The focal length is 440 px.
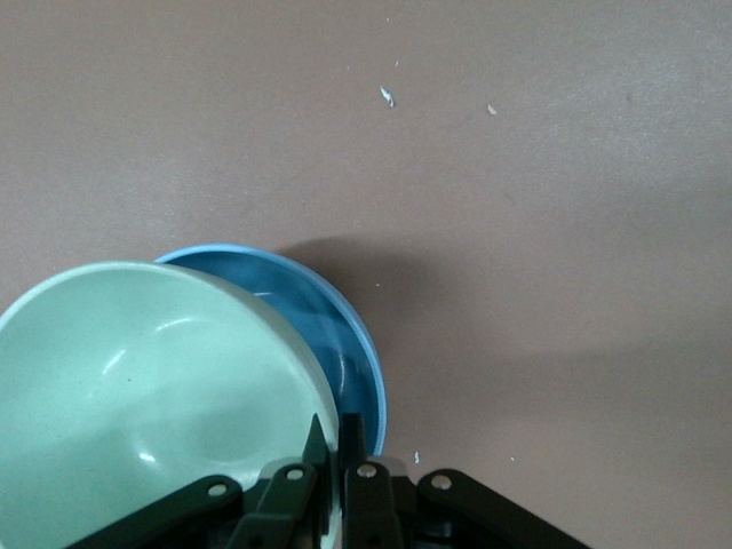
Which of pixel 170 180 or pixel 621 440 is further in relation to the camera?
pixel 170 180

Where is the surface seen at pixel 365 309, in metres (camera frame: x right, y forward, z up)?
(-0.002, 0.224, -0.017)

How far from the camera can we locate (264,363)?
0.611ft

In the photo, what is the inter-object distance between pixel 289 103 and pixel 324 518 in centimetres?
18.1

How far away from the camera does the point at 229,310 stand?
7.21 inches

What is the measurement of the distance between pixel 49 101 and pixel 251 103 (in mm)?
119

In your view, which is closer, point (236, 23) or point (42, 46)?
point (236, 23)

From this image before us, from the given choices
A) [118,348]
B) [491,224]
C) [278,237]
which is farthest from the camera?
[278,237]

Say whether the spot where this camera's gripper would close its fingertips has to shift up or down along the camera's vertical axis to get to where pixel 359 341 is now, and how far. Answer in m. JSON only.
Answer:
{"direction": "up", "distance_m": 0.031}

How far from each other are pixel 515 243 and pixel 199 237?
0.161m

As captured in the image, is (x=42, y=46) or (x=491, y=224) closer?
(x=491, y=224)

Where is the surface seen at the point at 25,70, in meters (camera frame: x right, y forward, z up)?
(-0.188, 0.241, 0.113)

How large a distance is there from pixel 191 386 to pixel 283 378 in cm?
4.2

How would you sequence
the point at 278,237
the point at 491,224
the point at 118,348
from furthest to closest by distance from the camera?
the point at 278,237 > the point at 491,224 > the point at 118,348

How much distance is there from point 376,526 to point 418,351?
13.6cm

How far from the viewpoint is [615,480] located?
21.3 cm

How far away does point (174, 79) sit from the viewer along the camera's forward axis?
0.739 feet

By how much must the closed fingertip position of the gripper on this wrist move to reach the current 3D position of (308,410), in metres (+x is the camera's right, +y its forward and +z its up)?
(-0.014, 0.019, 0.004)

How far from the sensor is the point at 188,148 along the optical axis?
0.752 ft

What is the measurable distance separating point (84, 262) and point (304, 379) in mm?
186

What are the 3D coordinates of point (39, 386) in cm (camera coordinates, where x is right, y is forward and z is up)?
(-12.4, 16.5, -4.1)

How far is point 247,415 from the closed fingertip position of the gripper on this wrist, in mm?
49

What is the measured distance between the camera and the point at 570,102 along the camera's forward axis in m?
0.193

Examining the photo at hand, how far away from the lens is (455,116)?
20.3 cm

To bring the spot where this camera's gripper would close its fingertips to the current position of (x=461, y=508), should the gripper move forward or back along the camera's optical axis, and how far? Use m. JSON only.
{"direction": "back", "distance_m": 0.064}

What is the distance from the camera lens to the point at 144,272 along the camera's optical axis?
164 mm

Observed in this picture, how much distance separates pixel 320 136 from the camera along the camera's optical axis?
8.49 inches
